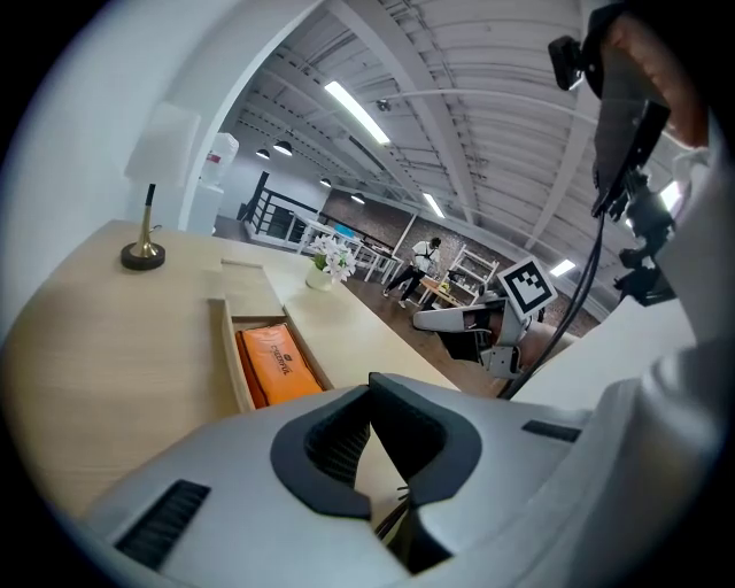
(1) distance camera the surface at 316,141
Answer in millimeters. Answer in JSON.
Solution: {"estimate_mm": 3410}
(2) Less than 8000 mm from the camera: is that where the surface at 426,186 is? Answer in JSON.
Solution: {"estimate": true}
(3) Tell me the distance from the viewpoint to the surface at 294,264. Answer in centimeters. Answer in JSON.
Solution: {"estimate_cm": 75.5}
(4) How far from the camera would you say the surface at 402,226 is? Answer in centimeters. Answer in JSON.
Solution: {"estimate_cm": 487.6}
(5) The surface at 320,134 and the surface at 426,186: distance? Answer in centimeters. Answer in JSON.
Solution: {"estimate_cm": 295.1}
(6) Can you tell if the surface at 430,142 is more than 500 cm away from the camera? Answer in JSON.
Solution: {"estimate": false}
